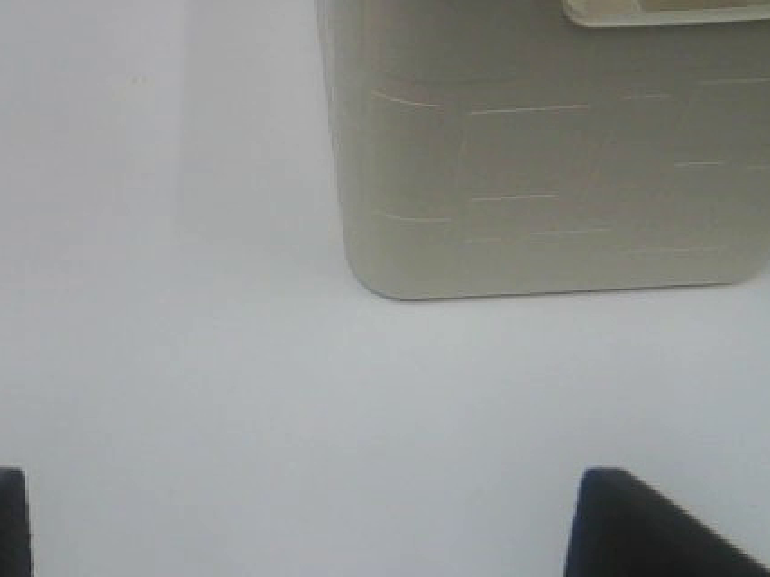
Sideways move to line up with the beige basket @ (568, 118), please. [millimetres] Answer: 110 mm to the right
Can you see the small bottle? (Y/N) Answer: N
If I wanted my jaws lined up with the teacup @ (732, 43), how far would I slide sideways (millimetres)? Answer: no teacup in this image
